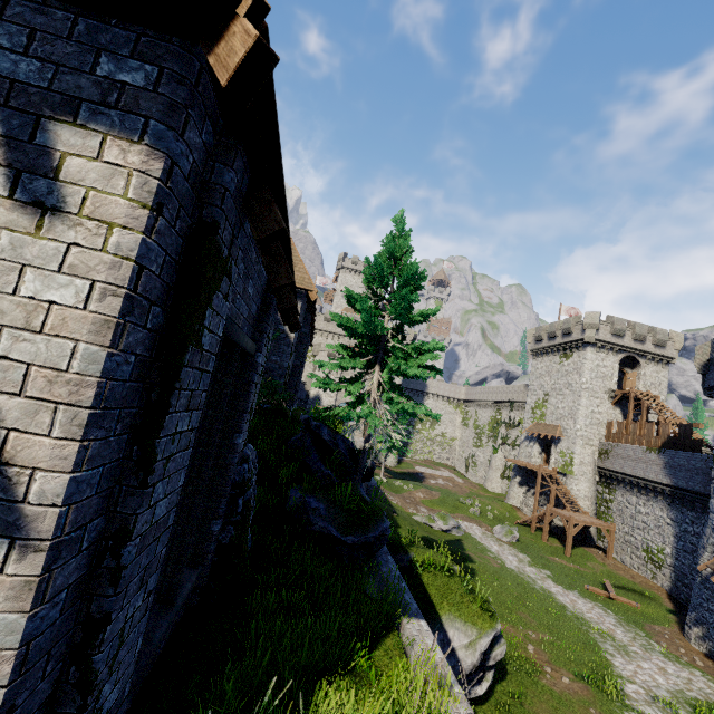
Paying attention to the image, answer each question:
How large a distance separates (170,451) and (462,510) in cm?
4091

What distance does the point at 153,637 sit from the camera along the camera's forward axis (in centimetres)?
408

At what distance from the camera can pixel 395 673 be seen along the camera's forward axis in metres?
5.37

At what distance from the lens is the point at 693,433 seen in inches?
1127

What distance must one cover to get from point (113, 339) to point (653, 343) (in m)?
49.0

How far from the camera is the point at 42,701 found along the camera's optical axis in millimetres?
2238

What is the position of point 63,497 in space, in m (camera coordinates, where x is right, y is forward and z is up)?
(-1.68, 2.04, -0.80)

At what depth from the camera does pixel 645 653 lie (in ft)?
57.6

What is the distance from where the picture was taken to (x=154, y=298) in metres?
2.52

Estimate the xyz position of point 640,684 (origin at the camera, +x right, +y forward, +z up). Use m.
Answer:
(11.92, 14.98, -13.74)

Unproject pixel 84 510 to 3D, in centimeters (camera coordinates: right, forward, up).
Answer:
(-170, 222, -96)

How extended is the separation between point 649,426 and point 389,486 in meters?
25.3

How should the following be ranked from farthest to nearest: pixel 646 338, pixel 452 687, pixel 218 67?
pixel 646 338 → pixel 452 687 → pixel 218 67

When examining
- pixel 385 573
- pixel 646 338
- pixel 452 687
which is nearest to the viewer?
pixel 452 687

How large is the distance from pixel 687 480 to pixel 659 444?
463cm

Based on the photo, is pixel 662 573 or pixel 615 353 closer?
pixel 662 573

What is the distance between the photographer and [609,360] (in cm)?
3797

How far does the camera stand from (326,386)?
42.1 feet

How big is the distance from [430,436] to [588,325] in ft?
127

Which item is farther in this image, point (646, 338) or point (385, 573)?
point (646, 338)

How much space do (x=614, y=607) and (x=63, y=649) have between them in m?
29.9

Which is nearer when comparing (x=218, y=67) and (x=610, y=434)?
(x=218, y=67)

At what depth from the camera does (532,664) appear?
14.7 meters
